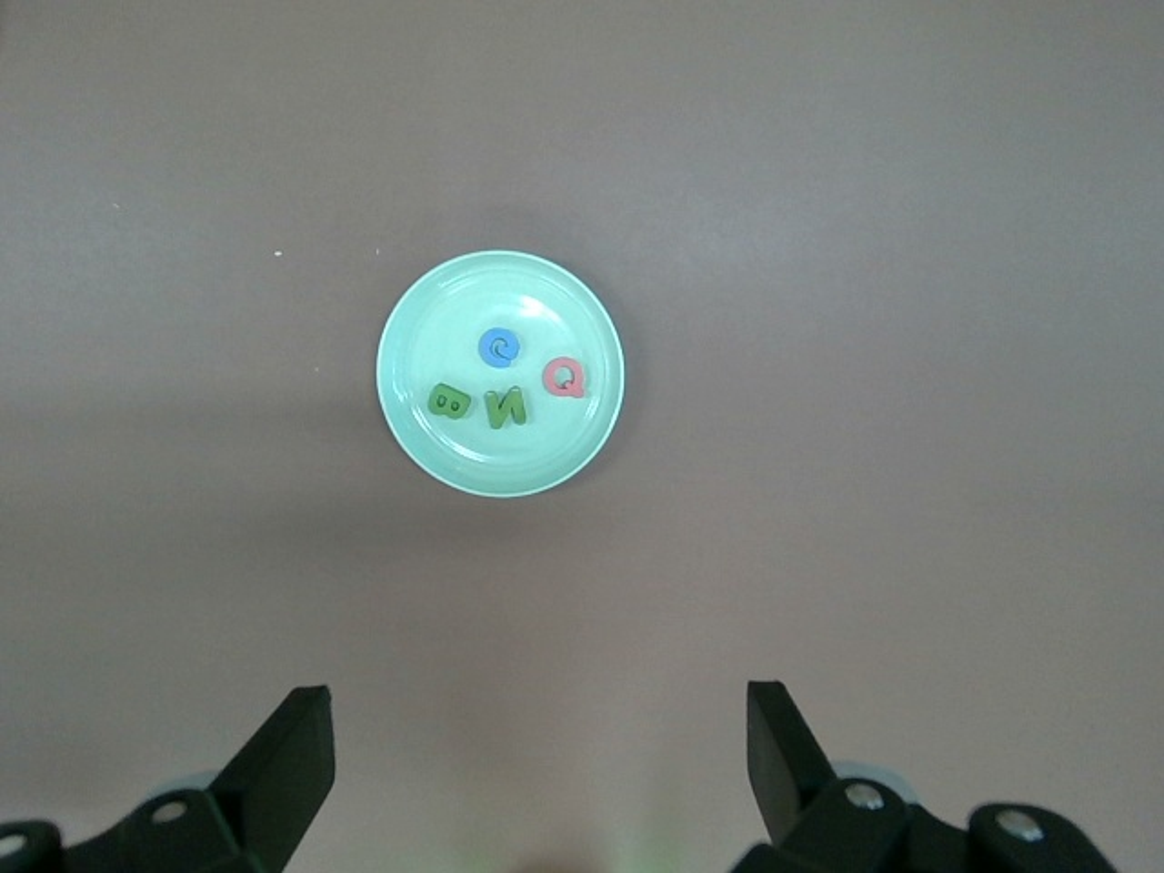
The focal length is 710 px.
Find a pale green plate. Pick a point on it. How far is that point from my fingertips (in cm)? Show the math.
Where the fingertips would meet: pixel (540, 695), depth: about 16.4 cm
Pale green plate: pixel (499, 364), depth: about 58.3 cm
Forward = object depth - fingertip depth = 58.3 - 16.4 = 41.9 cm
Right of the fingertips: about -6.1 cm
Down from the fingertips: about -12.2 cm
Straight-line distance = sqrt(forward^2 + right^2 + down^2) = sqrt(41.9^2 + (-6.1)^2 + (-12.2)^2) = 44.1 cm
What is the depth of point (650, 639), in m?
0.635
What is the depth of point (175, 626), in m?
0.635
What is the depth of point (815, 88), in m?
0.547
